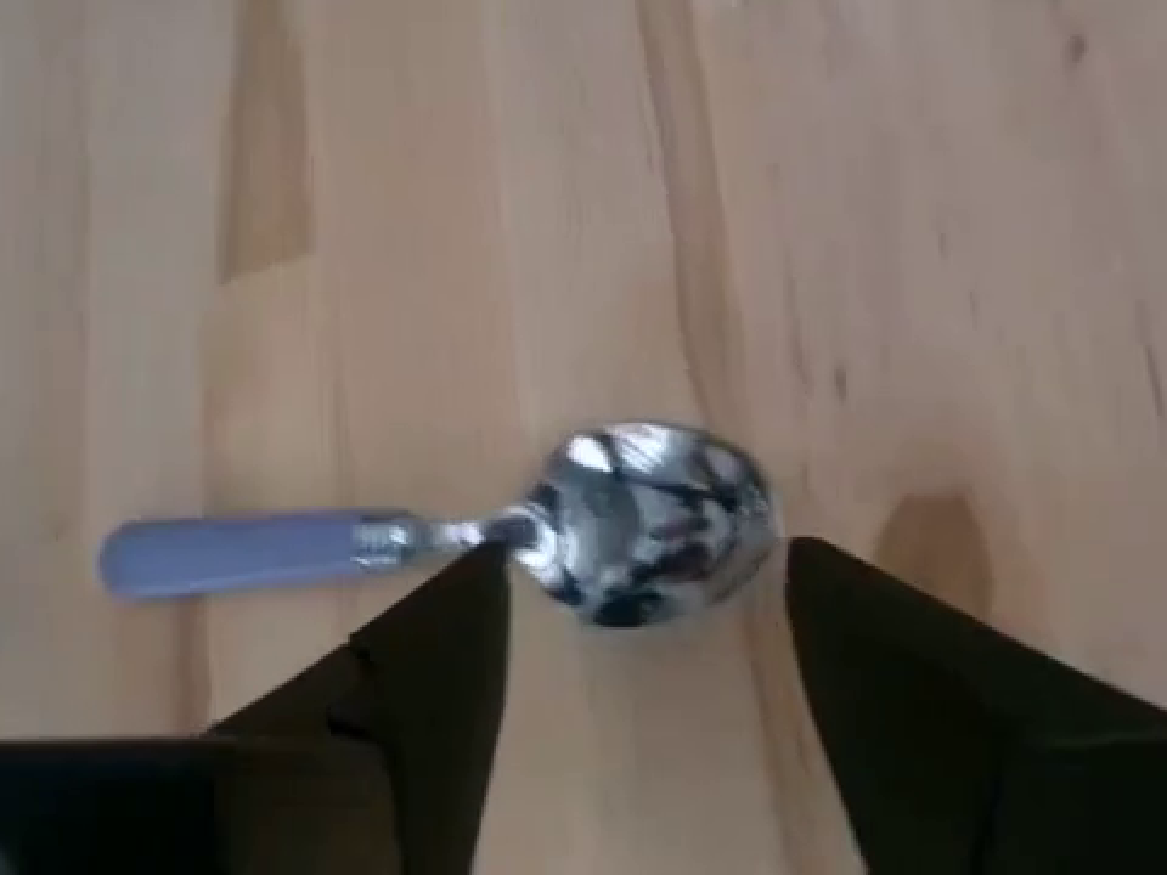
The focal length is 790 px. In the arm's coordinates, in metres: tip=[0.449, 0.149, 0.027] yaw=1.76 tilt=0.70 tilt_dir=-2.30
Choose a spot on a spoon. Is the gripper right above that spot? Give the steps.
Spoon: at (643, 531)
Where the gripper would land: (696, 574)
Offset right in the image ~ -0.008 m
Offset up in the image ~ 0.007 m
Image right, in the arm's axes = (cos(yaw), sin(yaw)) = (cos(1.76), sin(1.76)) = (-0.188, 0.982)
Image up, in the arm's axes = (-sin(yaw), cos(yaw)) = (-0.982, -0.188)
Move = offset right * image right + offset up * image up = -0.008 * (-0.188, 0.982) + 0.007 * (-0.982, -0.188) = (-0.005, -0.009) m
Goal = tip + move = (0.449, 0.149) + (-0.005, -0.009) = (0.444, 0.140) m
Distance to move = sqrt((-0.005)**2 + (-0.009)**2) = 0.010 m
Lined up (within 0.02 m)? 0.010 < 0.02, so yes
